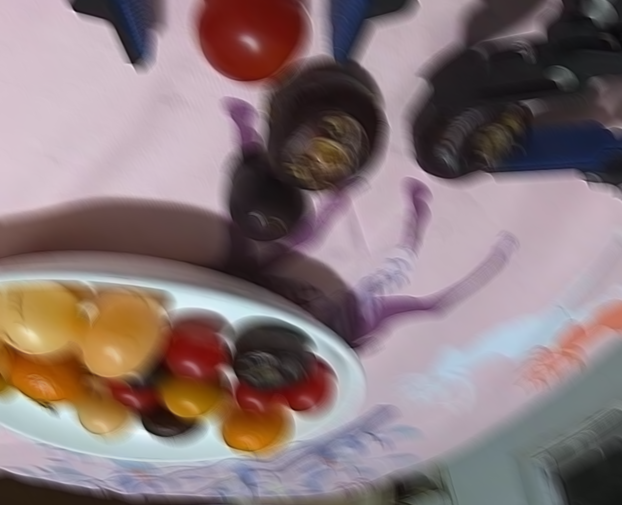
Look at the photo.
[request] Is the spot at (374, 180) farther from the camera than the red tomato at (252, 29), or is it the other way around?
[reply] the spot at (374, 180)
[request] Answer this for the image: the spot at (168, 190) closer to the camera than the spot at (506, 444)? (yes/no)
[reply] yes
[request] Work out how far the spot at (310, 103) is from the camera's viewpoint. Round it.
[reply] 13 cm
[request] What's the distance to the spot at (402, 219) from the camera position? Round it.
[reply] 21 cm
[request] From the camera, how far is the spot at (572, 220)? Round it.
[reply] 23 cm
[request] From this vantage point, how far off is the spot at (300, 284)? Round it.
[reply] 23 cm
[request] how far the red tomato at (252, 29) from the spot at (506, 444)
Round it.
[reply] 157 cm
